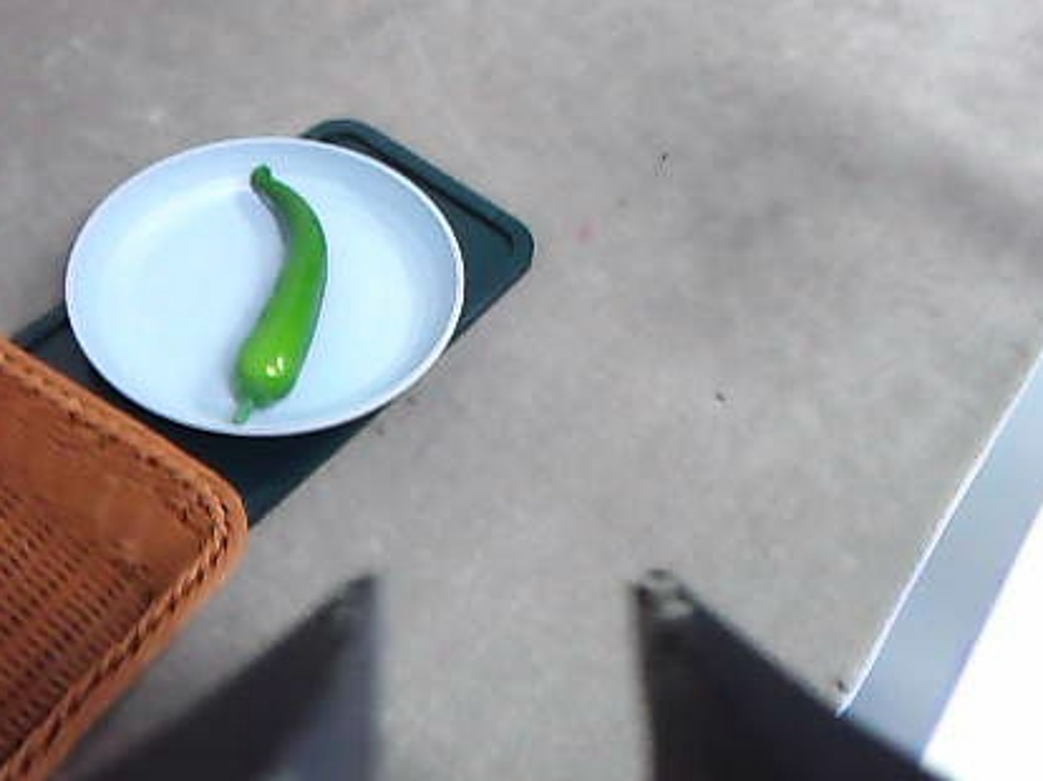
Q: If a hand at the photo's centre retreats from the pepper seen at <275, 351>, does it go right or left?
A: Right
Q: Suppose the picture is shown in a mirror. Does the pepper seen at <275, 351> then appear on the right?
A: Yes
